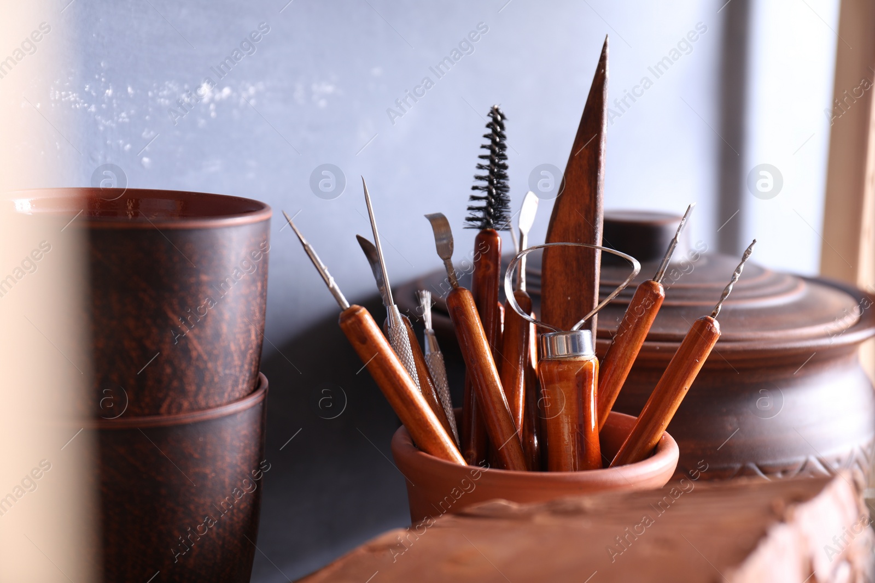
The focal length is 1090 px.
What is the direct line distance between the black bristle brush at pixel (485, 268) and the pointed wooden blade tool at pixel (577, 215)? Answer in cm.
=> around 3.7 cm
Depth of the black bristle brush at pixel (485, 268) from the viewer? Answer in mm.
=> around 389 mm
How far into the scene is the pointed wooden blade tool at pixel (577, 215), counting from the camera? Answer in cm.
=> around 38.1 cm
